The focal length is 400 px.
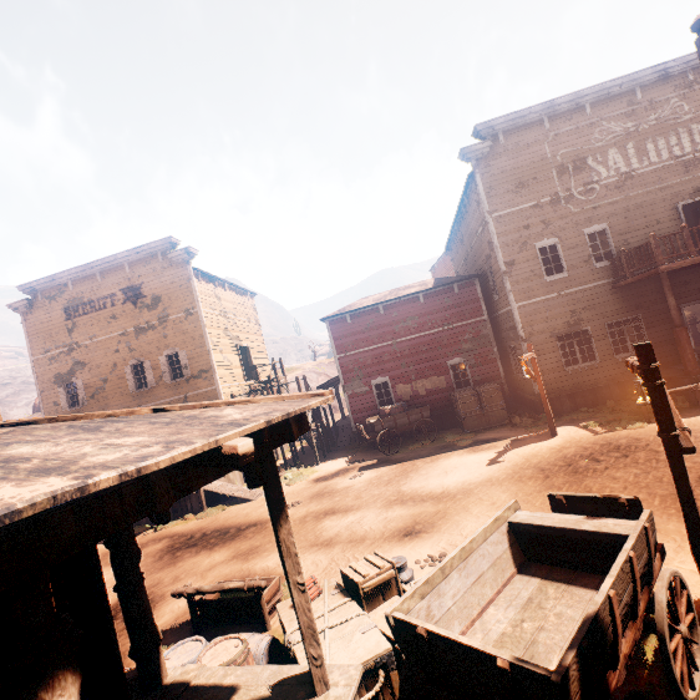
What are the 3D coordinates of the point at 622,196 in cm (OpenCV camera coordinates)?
(1127, -635, 1647)

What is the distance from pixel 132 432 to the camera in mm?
2680

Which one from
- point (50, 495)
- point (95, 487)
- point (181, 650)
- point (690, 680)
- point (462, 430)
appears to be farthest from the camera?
point (462, 430)

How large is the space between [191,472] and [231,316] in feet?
72.1

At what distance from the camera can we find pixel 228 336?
22494mm

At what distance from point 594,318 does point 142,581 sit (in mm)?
17781

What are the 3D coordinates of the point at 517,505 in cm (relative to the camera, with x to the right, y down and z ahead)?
(234, 217, 553)

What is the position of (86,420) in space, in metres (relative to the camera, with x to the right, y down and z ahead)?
(-2.16, 0.58, 3.28)

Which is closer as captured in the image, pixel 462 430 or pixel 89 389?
pixel 462 430

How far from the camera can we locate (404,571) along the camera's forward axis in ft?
20.9

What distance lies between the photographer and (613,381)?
640 inches

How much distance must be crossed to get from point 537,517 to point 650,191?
17.3m

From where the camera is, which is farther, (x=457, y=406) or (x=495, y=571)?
(x=457, y=406)

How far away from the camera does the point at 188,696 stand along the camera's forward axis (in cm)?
422

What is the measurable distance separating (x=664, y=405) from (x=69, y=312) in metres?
25.0

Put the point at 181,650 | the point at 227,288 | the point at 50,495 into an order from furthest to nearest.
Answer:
the point at 227,288, the point at 181,650, the point at 50,495

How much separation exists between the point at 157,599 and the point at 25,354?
3658 inches

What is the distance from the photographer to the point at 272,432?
357cm

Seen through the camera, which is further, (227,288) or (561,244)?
(227,288)

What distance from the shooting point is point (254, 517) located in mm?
13683

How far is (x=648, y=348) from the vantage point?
4792 millimetres

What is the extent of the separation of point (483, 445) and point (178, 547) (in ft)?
36.9

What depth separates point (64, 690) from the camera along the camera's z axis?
1792 millimetres
